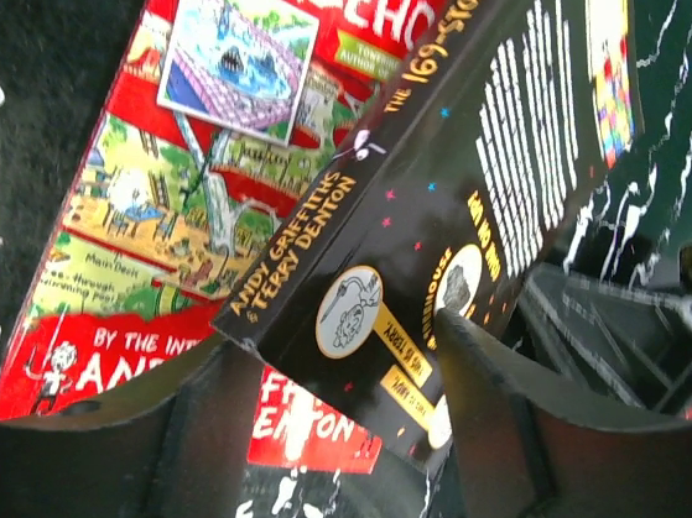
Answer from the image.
**Question:** From this vantage point, how far off is point (447, 471) (centimetres)?
**Answer:** It's 23.7 cm away.

**Question:** Checking: how far is point (131, 349) from my camera right now (centimetres)?
**Answer:** It's 10.8 cm away.

**Question:** What distance is there between point (100, 4) and point (22, 237) (centimetres)?
**Answer:** Best guess: 6.6 cm.

**Question:** Has point (242, 256) got more than 20 cm of space between it and the camera? Answer yes or no.
**Answer:** no

